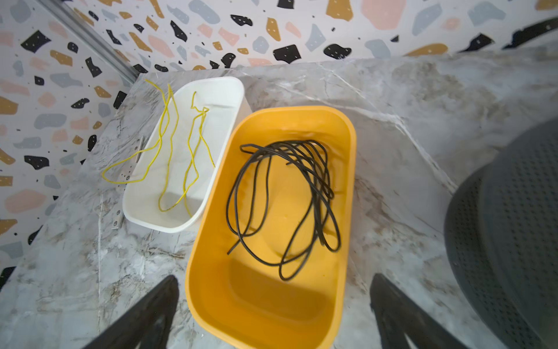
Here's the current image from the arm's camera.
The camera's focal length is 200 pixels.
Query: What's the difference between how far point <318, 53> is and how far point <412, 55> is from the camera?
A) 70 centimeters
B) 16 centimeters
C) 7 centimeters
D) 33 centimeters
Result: C)
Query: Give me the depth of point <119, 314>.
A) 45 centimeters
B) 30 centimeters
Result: B)
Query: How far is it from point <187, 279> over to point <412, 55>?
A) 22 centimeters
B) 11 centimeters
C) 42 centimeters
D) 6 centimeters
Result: C)
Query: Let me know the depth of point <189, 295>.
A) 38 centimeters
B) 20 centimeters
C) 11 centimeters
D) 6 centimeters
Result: B)
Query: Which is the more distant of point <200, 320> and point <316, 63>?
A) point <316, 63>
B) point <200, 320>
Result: A)
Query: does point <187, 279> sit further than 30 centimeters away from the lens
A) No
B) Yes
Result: A)
